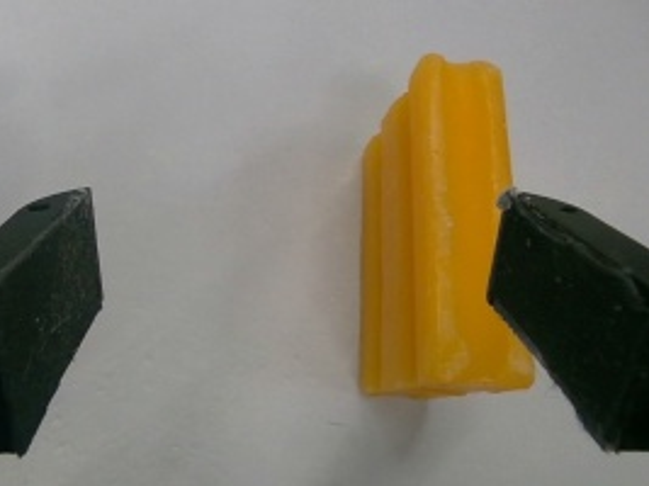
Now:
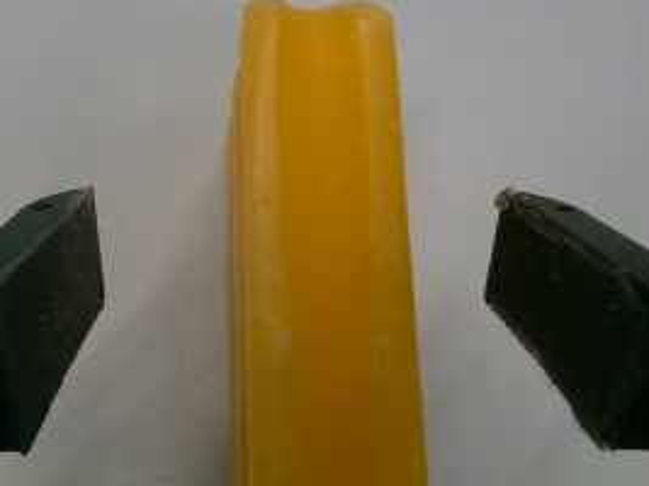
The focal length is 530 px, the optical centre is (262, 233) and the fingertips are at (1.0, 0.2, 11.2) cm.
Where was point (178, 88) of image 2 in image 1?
[331, 126]
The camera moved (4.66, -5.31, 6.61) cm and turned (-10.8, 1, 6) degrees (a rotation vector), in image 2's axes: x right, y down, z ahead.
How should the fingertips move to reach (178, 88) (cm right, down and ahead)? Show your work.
Same point in image 1: (331, 126)
Lens distortion: small
Corrected for the turn = (331, 126) rotated by (10.8, -1, -6) degrees = (308, 10)
Parallax in x = 308 − 178 = 130 px
Pixels from centre = 308 − 262 = 46 px
Depth = (focal length × move right − pixels from centre × move ahead) / parallax = (530 × 4.66 − 46 × 6.61) / 130 = (2469.8 − 304.06) / 130 = 2165.74 / 130 = 16.7 cm
Right of the camera = (x − centre x) × depth / focal length = (178 − 262) × 16.7 / 530 = -2.6 cm
Down from the camera = (y − centre y) × depth / focal length = (88 − 233) × 16.7 / 530 = -4.6 cm
From the fingertips = (right, down, depth) − fingertips = (-2.6, -4.6, 16.7) − (1.0, 0.2, 11.2) = (-3.6, -4.8, 5.5) cm
Would closing now pinch that exact spot? no
